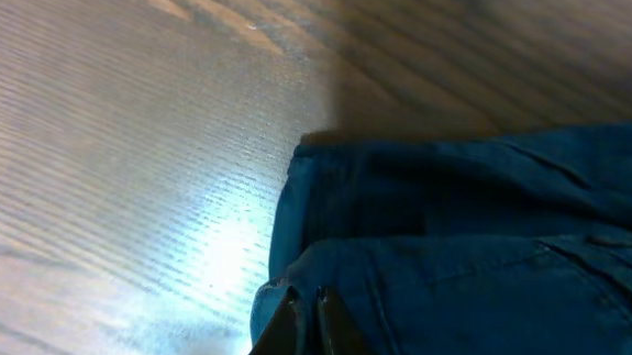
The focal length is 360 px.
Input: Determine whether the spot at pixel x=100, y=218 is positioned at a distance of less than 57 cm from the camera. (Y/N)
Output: Y
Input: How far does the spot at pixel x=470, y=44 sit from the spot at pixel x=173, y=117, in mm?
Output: approx 191 mm
